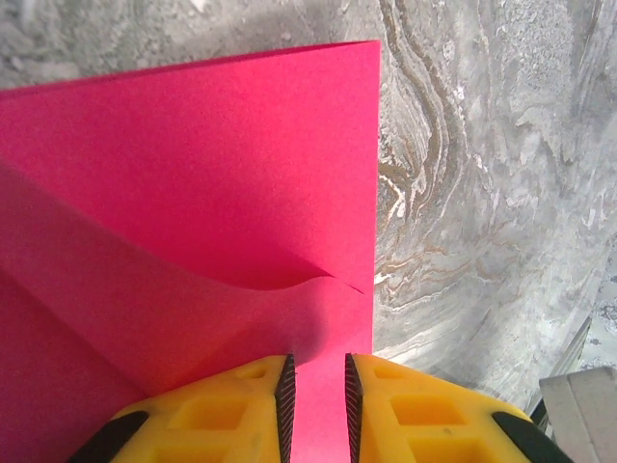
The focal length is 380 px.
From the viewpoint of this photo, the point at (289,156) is 7.6 centimeters away.
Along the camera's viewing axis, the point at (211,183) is 6.7 centimeters out.
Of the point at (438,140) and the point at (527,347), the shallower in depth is the point at (438,140).
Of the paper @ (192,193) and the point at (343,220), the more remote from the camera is the point at (343,220).
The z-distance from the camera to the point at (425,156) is 11.5 centimeters.
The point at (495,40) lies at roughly 12.6 centimeters from the camera.
